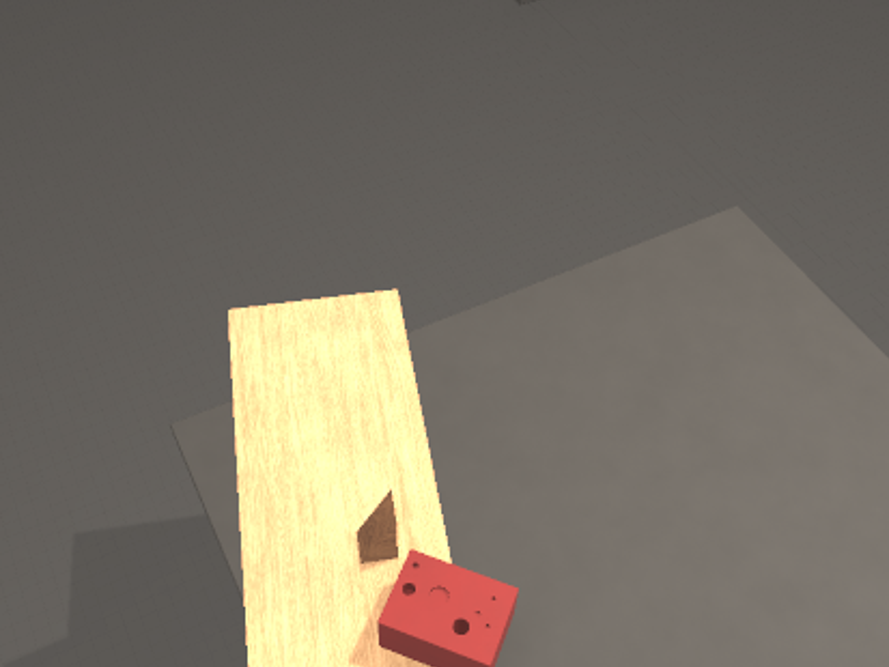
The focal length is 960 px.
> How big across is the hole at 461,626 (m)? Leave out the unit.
0.018
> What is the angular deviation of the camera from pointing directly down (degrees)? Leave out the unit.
39
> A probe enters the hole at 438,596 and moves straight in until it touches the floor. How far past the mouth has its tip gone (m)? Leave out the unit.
0.004
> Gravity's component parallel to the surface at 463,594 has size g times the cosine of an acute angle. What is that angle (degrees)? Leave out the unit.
90
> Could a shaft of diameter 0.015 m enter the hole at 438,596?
Yes.
